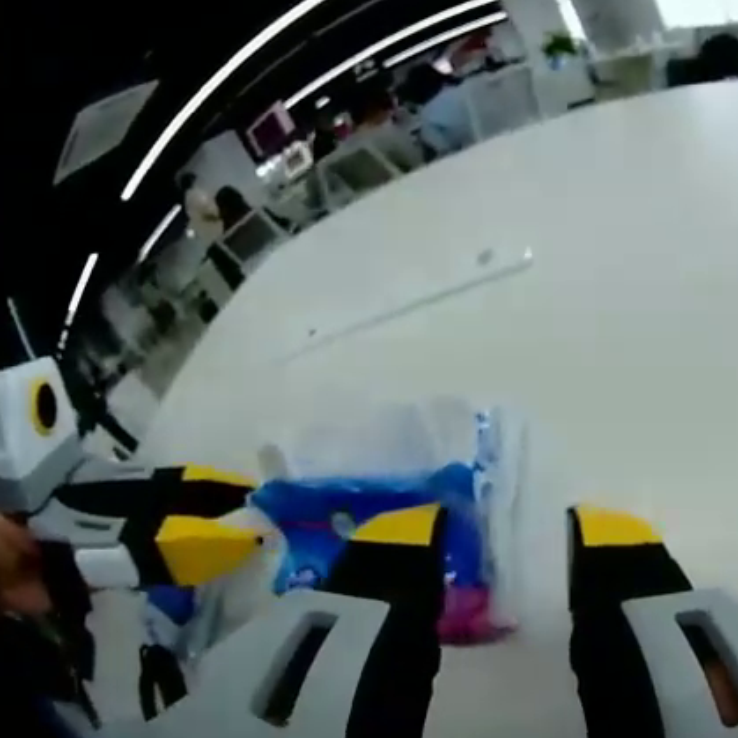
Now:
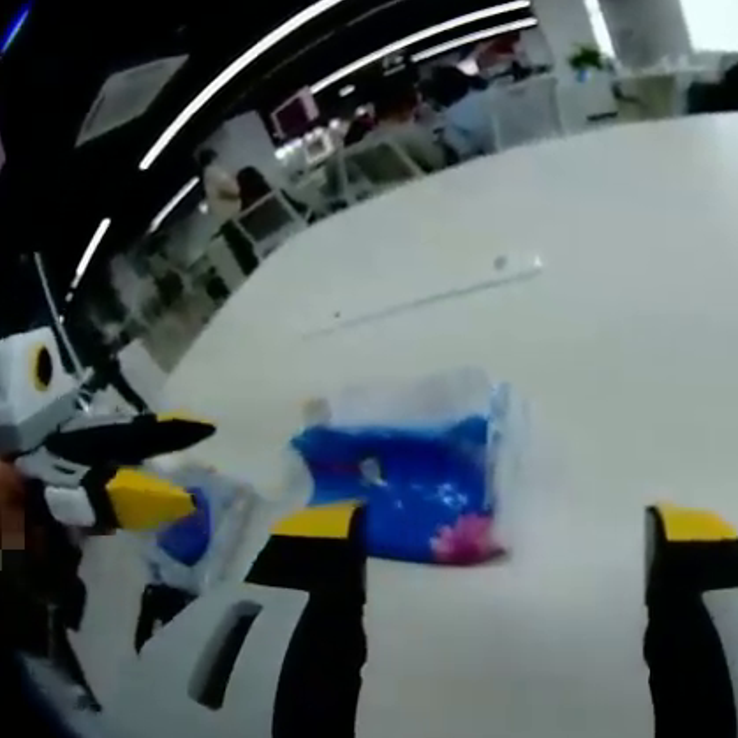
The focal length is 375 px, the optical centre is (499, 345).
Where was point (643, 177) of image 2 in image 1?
[634, 151]
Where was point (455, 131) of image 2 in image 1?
[432, 129]
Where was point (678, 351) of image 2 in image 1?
[706, 348]
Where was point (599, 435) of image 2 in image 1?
[620, 468]
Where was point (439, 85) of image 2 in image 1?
[413, 86]
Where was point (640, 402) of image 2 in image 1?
[667, 419]
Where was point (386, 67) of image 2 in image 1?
[358, 74]
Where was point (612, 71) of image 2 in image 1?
[586, 55]
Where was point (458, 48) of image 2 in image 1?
[430, 49]
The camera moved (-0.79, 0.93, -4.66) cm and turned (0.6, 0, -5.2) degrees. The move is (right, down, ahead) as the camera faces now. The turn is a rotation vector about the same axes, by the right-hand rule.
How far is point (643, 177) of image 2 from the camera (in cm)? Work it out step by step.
In image 1: (634, 151)
Lens distortion: too large to triangulate
Depth by eye ≈ 44.5 cm
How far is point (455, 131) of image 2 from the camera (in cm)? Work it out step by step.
In image 1: (432, 129)
Lens distortion: too large to triangulate
Depth by eye ≈ 173.0 cm
